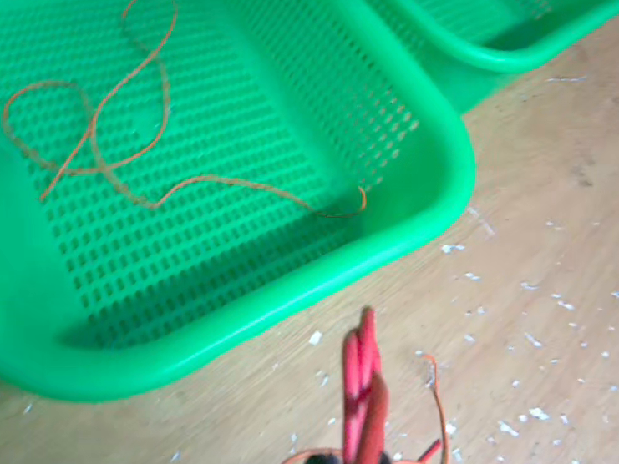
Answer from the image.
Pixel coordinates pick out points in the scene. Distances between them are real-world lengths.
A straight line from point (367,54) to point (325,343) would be 6.7 inches long.
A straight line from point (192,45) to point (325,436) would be 11.4 inches long.
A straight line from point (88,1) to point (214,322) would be 12.7 inches long.
